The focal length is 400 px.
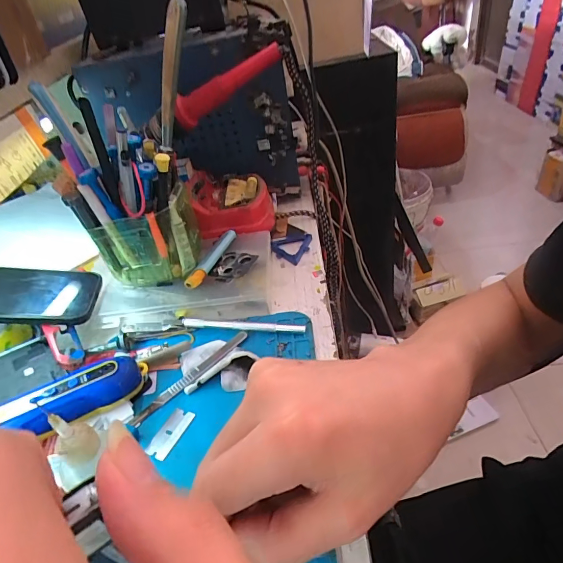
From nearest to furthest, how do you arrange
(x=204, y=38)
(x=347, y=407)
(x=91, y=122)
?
(x=347, y=407) → (x=91, y=122) → (x=204, y=38)

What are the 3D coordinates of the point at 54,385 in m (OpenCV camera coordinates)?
(-0.162, 0.075, 0.284)

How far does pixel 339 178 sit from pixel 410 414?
2.305ft

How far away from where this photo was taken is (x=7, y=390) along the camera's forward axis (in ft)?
1.029

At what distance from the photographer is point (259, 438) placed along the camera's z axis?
15.4 cm

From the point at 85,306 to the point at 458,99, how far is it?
2.253 m

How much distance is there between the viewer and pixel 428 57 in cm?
230.1

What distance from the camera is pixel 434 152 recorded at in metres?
2.059

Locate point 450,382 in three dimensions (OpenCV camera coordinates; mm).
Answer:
(90, 54, 212)

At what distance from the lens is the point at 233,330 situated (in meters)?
0.357

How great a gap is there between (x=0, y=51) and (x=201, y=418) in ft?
1.038

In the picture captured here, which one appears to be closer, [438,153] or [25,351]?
[25,351]

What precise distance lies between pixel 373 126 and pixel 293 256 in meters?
0.483

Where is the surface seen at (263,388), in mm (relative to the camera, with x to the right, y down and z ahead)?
(-8, 45, 169)

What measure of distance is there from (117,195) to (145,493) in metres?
0.305

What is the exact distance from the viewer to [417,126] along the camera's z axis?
6.295 feet

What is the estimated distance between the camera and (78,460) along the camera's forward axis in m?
0.201

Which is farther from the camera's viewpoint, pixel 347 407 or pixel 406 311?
pixel 406 311

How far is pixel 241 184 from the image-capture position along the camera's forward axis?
0.484 m

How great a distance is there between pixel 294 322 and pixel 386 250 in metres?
0.717

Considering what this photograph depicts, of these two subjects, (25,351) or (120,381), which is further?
(25,351)

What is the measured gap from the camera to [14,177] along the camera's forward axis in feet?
1.105

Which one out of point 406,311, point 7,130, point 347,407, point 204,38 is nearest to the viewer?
point 347,407
